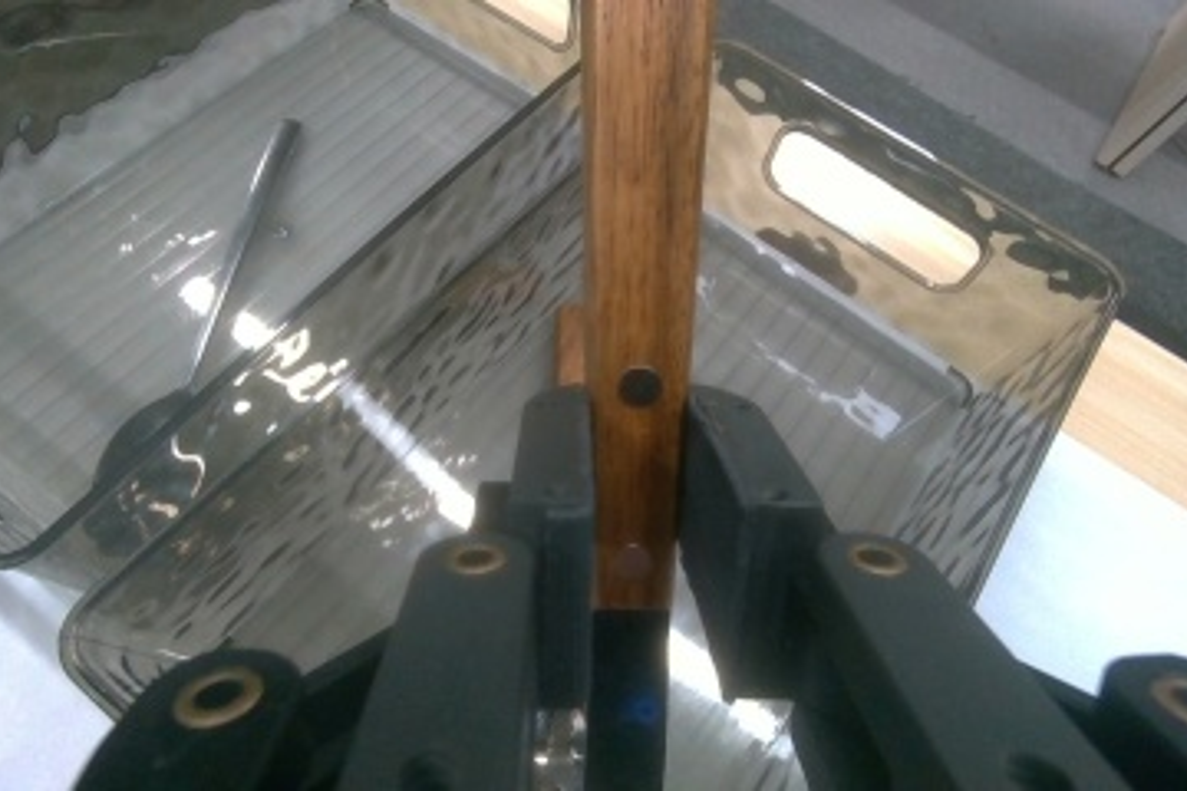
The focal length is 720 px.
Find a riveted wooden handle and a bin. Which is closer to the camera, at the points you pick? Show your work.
Riveted wooden handle: pixel (641, 248), depth: about 8.3 cm
Bin: pixel (1010, 397), depth: about 24.1 cm
Depths: 8.3 < 24.1
Closer: riveted wooden handle
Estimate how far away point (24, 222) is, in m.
0.269
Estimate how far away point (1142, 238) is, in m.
1.289
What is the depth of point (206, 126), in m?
0.300
